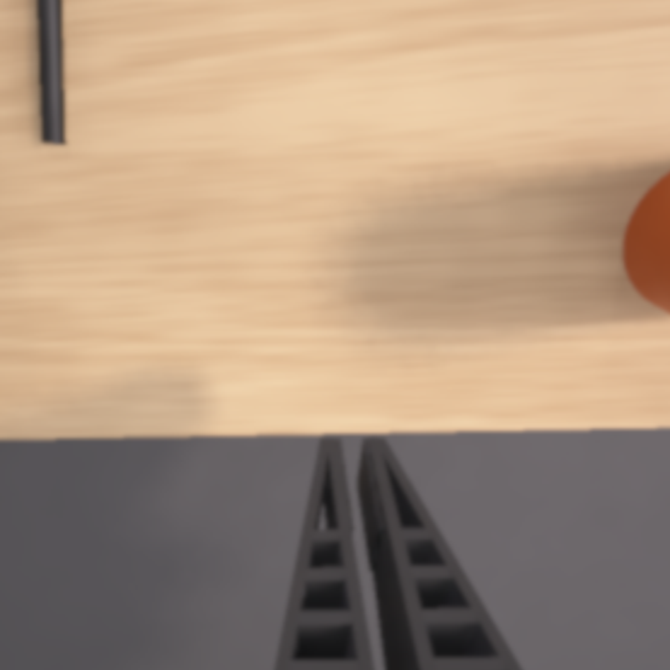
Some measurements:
At what distance from the camera does the point at column 281, row 255 appear? About 14.7 cm.
Determine whether the point at column 296, row 100 is positioned farther from the camera than the point at column 165, row 436. No
the depth at the point at column 661, row 335? It's 15.6 cm away.
Can you measure the point at column 296, row 100 to the point at column 661, row 335? Best guess: 10.0 cm.
How far away from the viewer does the point at column 627, row 216 sit? The depth is 14.6 cm.
How far into the scene is the point at column 518, row 30, counting from the camera? The depth is 13.4 cm.
Compute the norm of the vector from the point at column 518, row 30 to the point at column 281, row 255. They're about 6.7 cm apart.
